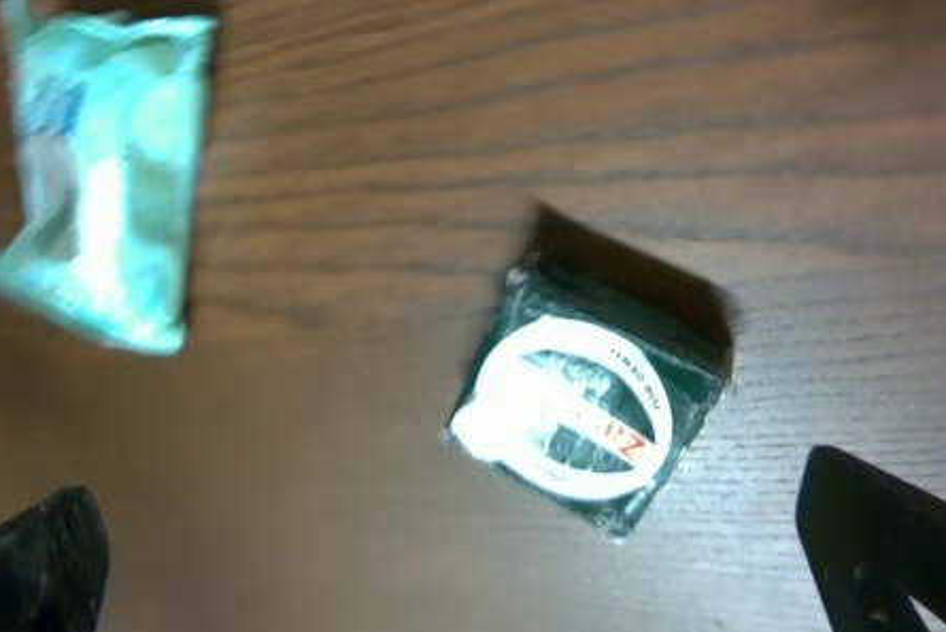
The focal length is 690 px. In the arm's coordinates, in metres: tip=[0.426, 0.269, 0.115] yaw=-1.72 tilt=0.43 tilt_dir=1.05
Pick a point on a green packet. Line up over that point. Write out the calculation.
Green packet: at (596, 384)
Spot straight below the gripper: (581, 314)
Error right in the image ≈ 0.005 m
Error up in the image ≈ -0.019 m
Image right, in the arm's axes = (cos(yaw), sin(yaw)) = (cos(-1.72), sin(-1.72)) = (-0.149, -0.989)
Image up, in the arm's axes = (-sin(yaw), cos(yaw)) = (0.989, -0.149)
Move = error right · image right + error up · image up = 0.005 · (-0.149, -0.989) + (-0.019) · (0.989, -0.149) = (-0.020, -0.002) m
Goal = tip + move = (0.426, 0.269) + (-0.020, -0.002) = (0.406, 0.267) m
Distance to move = √((-0.020)² + (-0.002)²) = 0.02010 m
Lined up to begin with (within 0.02 m)? 0.02010 ≥ 0.02, so no
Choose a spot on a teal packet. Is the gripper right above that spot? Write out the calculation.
Teal packet: at (109, 75)
Spot straight below the gripper: (581, 314)
Error right in the image ≈ -0.146 m
Error up in the image ≈ 0.061 m
Image right, in the arm's axes = (cos(yaw), sin(yaw)) = (cos(-1.72), sin(-1.72)) = (-0.149, -0.989)
Image up, in the arm's axes = (-sin(yaw), cos(yaw)) = (0.989, -0.149)
Move = error right · image right + error up · image up = -0.146 · (-0.149, -0.989) + 0.061 · (0.989, -0.149) = (0.082, 0.135) m
Goal = tip + move = (0.426, 0.269) + (0.082, 0.135) = (0.508, 0.404) m
Distance to move = √(0.082² + 0.135²) = 0.158 m
Lined up (within 0.02 m)? 0.158 ≥ 0.02, so no
